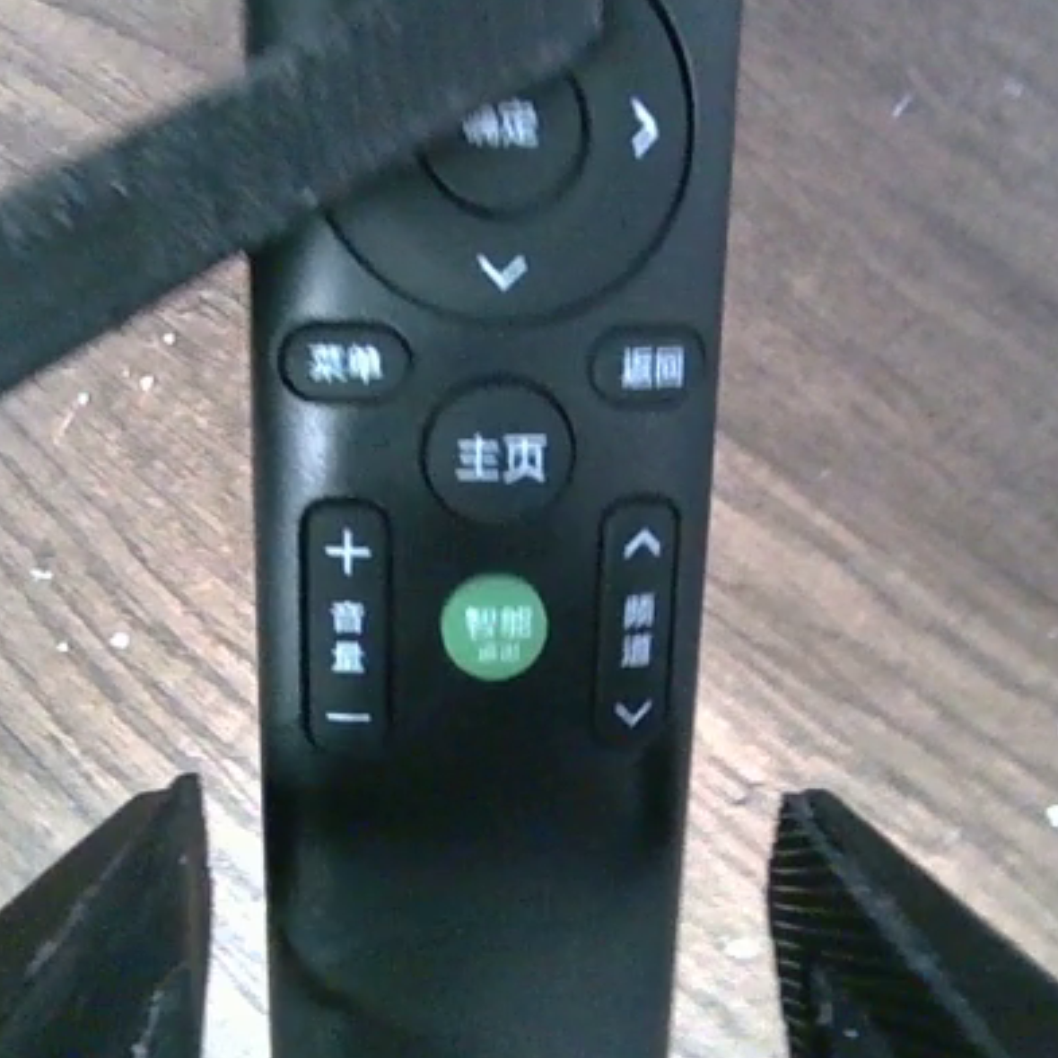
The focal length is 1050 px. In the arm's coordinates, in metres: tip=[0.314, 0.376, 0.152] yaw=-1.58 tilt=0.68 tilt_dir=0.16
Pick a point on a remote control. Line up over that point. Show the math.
Remote control: at (485, 335)
Where the gripper would land: (532, 855)
Gap right in the picture ≈ 0.000 m
Gap up in the picture ≈ 0.041 m
Picture right, in the arm's axes = (cos(yaw), sin(yaw)) = (cos(-1.58), sin(-1.58)) = (-0.009, -1.000)
Picture up, in the arm's axes = (-sin(yaw), cos(yaw)) = (1.000, -0.009)
Move = gap right × picture right + gap up × picture up = 0.000 × (-0.009, -1.000) + 0.041 × (1.000, -0.009) = (0.041, 0.000) m
Goal = tip + move = (0.314, 0.376) + (0.041, 0.000) = (0.355, 0.376) m
Distance to move = √(0.041² + 0.000²) = 0.041 m
Lined up before moving (within 0.02 m)? 0.041 ≥ 0.02, so no
